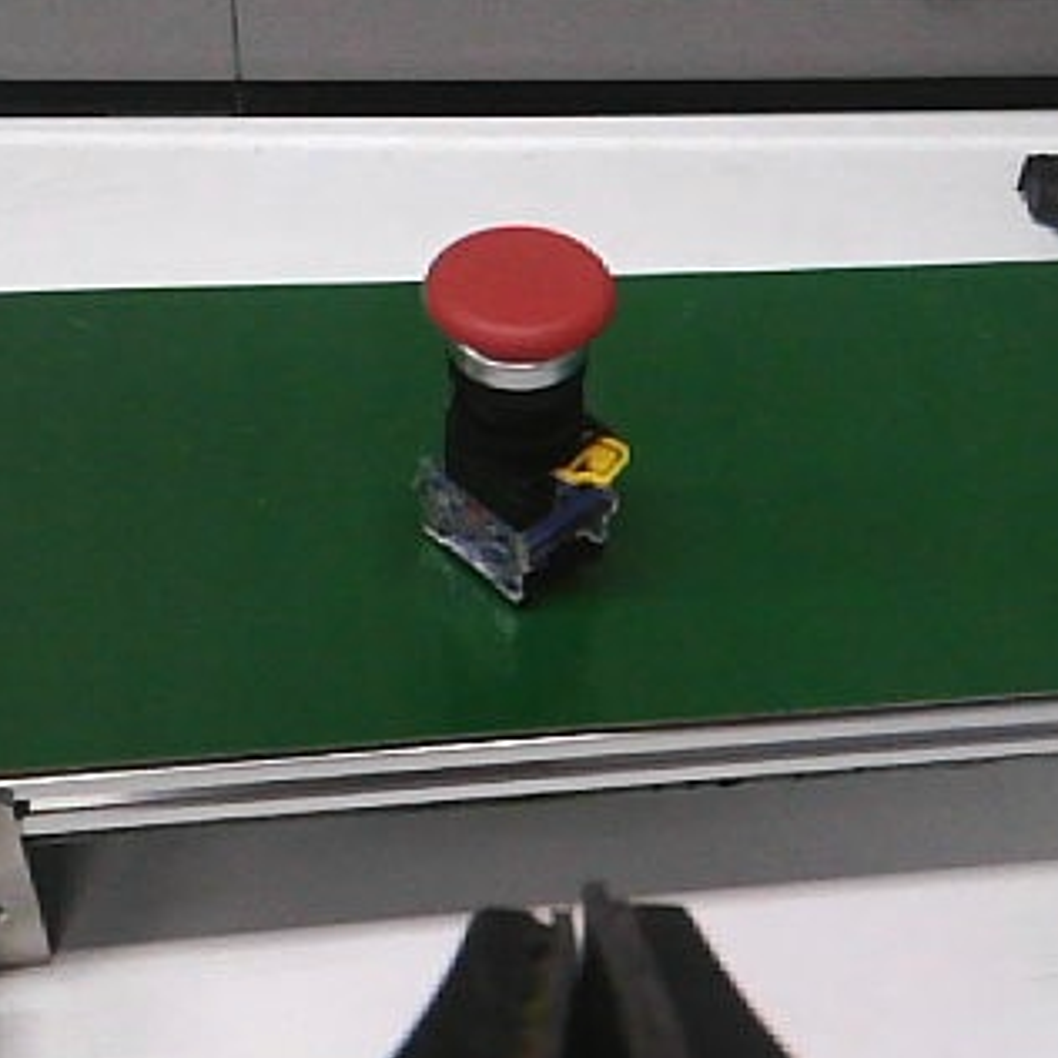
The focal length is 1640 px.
Width-wise, the red button at (513,292) comes in at 4cm.
The z-distance from the camera to the red button at (513,292) is 33cm.
